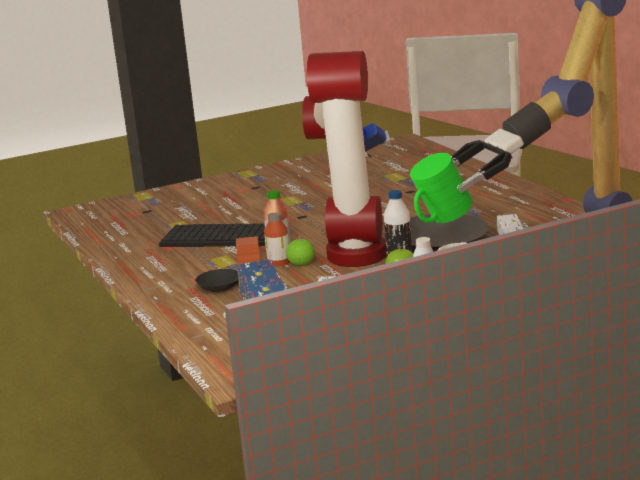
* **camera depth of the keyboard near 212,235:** 3.06 m
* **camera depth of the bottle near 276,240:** 2.85 m
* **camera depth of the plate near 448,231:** 2.98 m
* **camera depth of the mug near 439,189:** 2.41 m
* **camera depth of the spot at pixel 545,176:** 5.72 m
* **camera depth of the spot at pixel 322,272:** 2.81 m
